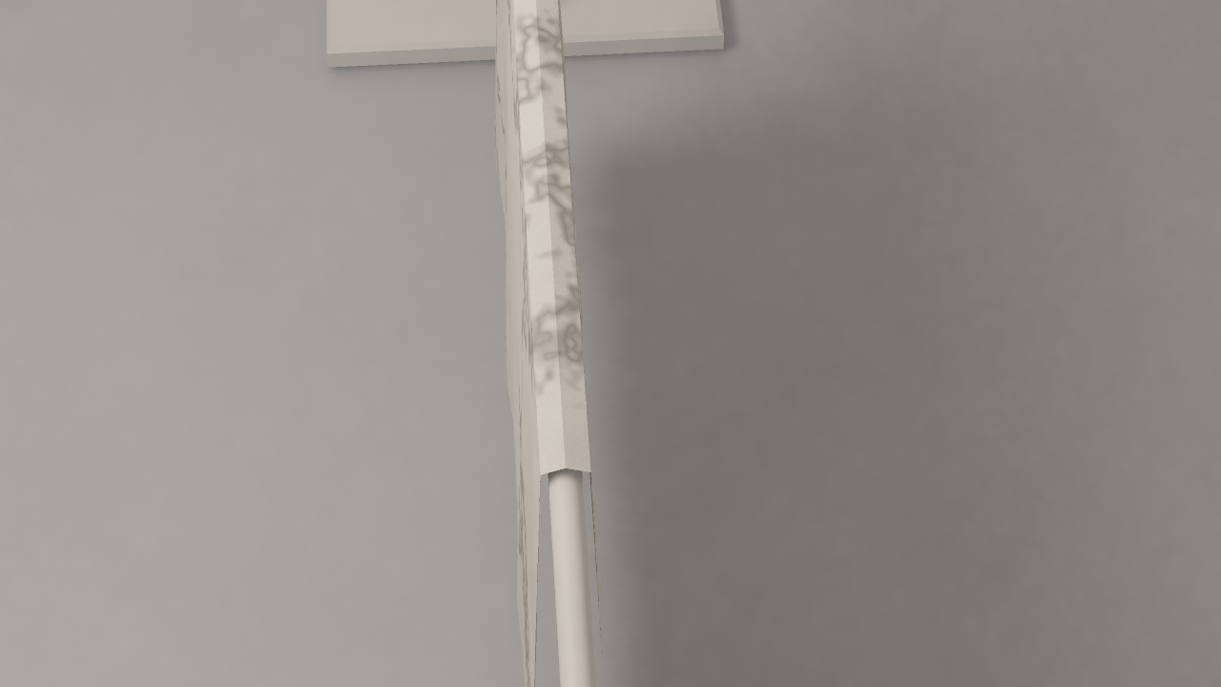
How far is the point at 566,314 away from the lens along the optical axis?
2.306 feet

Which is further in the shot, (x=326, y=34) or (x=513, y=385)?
(x=326, y=34)

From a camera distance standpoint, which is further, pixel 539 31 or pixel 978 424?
pixel 978 424

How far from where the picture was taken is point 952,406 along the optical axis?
0.994 meters

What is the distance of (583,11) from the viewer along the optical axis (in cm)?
109.7

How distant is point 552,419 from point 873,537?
11.88 inches

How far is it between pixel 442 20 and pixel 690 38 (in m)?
0.100

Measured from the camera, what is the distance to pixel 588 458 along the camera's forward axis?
67.7 cm

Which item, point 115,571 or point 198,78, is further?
point 198,78

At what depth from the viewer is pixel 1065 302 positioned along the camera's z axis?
1023 millimetres

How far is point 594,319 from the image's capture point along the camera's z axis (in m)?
1.019

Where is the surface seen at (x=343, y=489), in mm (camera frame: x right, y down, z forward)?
(-96, 53, 973)

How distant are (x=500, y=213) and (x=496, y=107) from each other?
0.092 meters

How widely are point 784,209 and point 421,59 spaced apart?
16.2 centimetres

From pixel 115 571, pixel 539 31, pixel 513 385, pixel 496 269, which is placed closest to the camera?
pixel 539 31

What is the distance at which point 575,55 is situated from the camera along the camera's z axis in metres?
1.096

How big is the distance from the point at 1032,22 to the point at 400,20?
0.848 ft

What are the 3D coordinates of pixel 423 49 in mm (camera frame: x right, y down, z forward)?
(-75, -118, 1087)

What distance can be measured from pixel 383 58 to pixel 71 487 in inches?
8.96

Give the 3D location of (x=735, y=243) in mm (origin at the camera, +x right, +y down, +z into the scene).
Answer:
(48, -38, 1040)

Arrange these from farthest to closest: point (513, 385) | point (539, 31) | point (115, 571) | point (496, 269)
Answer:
point (496, 269), point (115, 571), point (513, 385), point (539, 31)

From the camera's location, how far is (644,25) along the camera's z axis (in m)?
1.092

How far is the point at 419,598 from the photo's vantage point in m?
0.945
